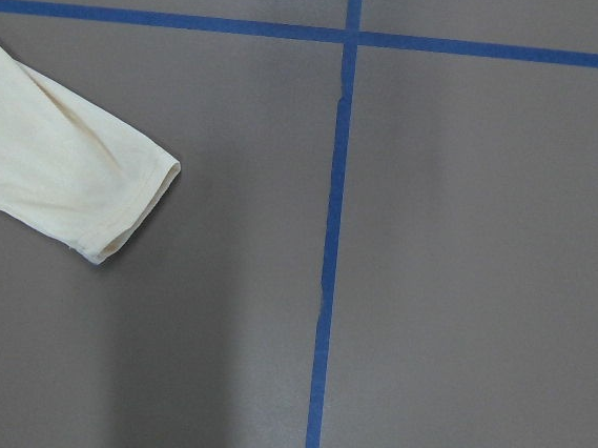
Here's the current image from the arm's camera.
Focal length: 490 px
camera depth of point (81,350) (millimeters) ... 346
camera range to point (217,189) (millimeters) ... 349
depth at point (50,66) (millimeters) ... 347
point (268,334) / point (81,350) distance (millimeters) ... 134
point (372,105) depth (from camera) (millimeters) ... 351
